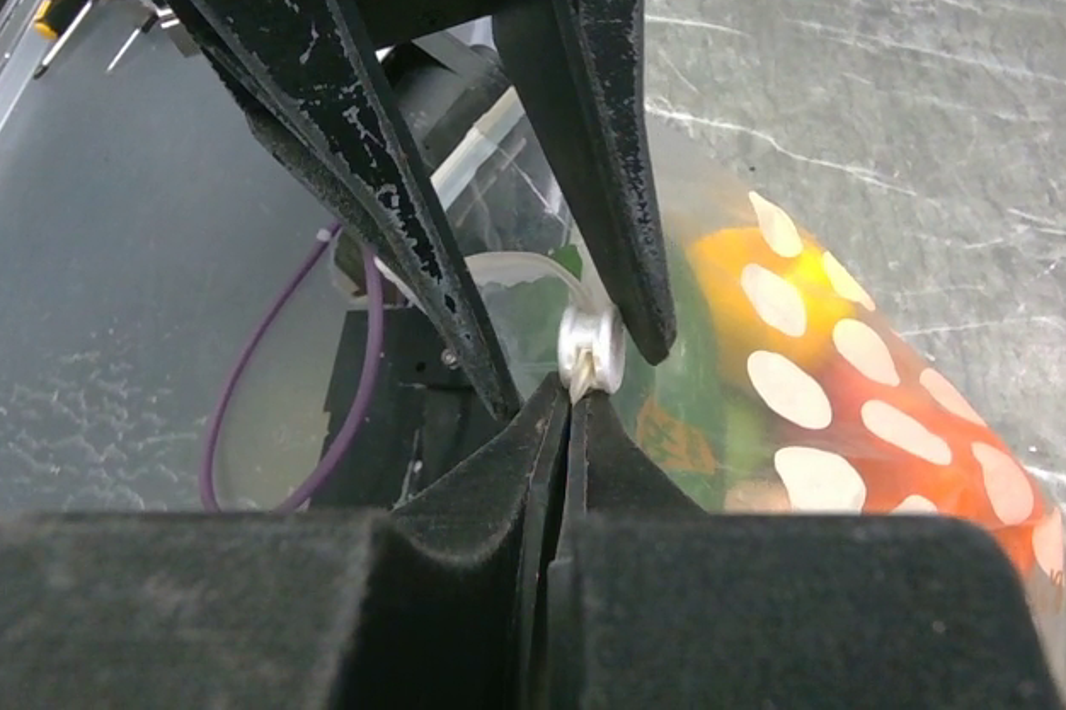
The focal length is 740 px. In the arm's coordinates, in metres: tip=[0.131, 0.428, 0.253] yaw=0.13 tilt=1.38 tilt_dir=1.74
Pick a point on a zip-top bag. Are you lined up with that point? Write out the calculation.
Zip-top bag: at (836, 404)
Going straight down, the gripper lands at: (573, 390)
Gap right in the image ≈ 0.059 m
Gap up in the image ≈ 0.019 m
Image right, in the arm's axes = (cos(yaw), sin(yaw)) = (cos(0.13), sin(0.13)) = (0.992, 0.130)
Image up, in the arm's axes = (-sin(yaw), cos(yaw)) = (-0.130, 0.992)
Move = gap right × image right + gap up × image up = 0.059 × (0.992, 0.130) + 0.019 × (-0.130, 0.992) = (0.056, 0.027) m
New position = tip + move = (0.131, 0.428) + (0.056, 0.027) = (0.187, 0.455) m
Distance to move = √(0.056² + 0.027²) = 0.062 m
Lined up (within 0.02 m)? 0.062 ≥ 0.02, so no
